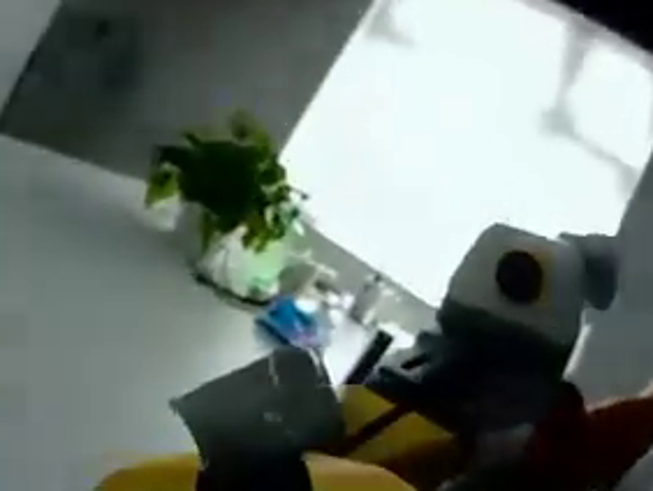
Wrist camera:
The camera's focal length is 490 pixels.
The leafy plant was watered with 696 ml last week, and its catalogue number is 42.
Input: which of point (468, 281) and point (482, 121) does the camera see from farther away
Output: Point (482, 121)
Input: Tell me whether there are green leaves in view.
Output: Yes, there are.
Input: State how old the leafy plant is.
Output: The photo can't show the plant's age, so I can't tell.
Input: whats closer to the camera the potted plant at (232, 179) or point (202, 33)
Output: The potted plant at (232, 179)
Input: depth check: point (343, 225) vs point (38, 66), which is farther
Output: Point (38, 66)
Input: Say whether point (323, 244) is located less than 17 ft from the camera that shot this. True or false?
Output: True
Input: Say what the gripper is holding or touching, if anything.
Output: It's too blurry to be sure, but the gripper doesn't clearly appear to be holding anything.
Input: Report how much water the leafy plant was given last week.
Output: The leafy plant was given 696 ml of water last week.
